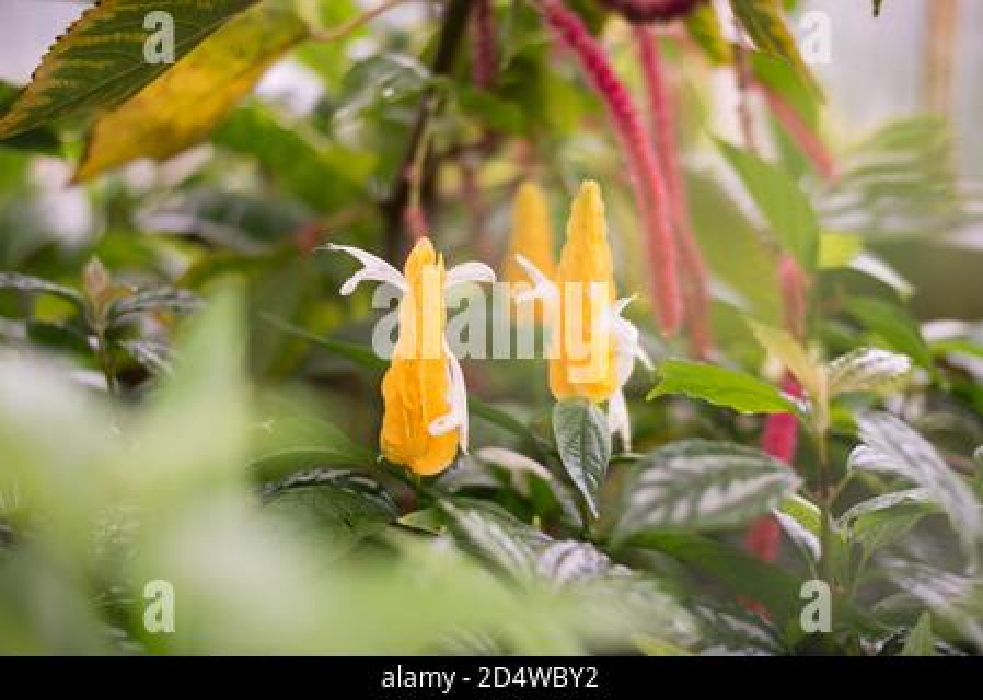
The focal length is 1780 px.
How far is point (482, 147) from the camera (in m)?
1.25
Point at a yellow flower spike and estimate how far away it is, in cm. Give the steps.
Location: (587, 316)
Endpoints: (581, 187), (627, 449)
Size in the image = sqrt((627 - 581)**2 + (449 - 187)**2) = 266 px
Actual size ~ 11.8 cm
Distance = focal length * actual size / size in the image = 1780 * 11.8 / 266 = 79.0 cm
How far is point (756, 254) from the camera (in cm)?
115.8
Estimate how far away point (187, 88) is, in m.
0.99
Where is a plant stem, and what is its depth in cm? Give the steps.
Location: (824, 510)
Endpoints: (824, 429), (830, 589)
Size in the image = sqrt((830 - 824)**2 + (589 - 429)**2) = 160 px
Actual size ~ 6.6 cm
Distance = focal length * actual size / size in the image = 1780 * 6.6 / 160 = 73.4 cm
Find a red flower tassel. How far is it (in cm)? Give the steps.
Location: (675, 193)
Endpoints: (644, 27), (706, 355)
Size in the image = sqrt((706 - 644)**2 + (355 - 27)**2) = 334 px
Actual size ~ 18.8 cm
Distance = focal length * actual size / size in the image = 1780 * 18.8 / 334 = 100.2 cm
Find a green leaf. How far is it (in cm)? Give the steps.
Location: (701, 488)
Endpoints: (625, 502), (793, 473)
Size in the image = sqrt((793 - 625)**2 + (502 - 473)**2) = 170 px
Actual size ~ 6.4 cm
Distance = focal length * actual size / size in the image = 1780 * 6.4 / 170 = 67.0 cm
